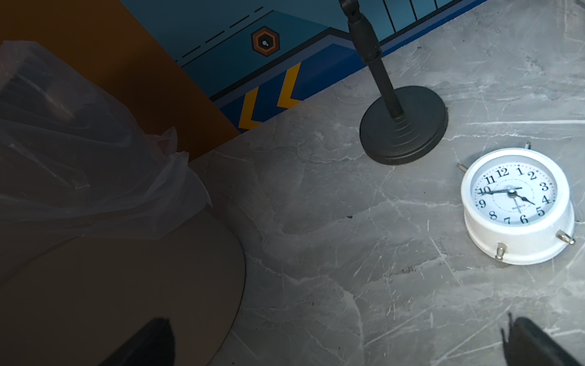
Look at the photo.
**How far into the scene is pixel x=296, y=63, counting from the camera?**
54.5 cm

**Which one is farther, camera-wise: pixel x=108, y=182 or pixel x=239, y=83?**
pixel x=239, y=83

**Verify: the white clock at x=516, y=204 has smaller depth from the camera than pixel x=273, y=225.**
yes

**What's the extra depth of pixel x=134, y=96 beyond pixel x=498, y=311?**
30.9 cm

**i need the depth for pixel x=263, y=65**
54.7 cm

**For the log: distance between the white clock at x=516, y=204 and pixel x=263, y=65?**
41.7 cm

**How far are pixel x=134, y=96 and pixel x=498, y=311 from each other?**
56.9 cm

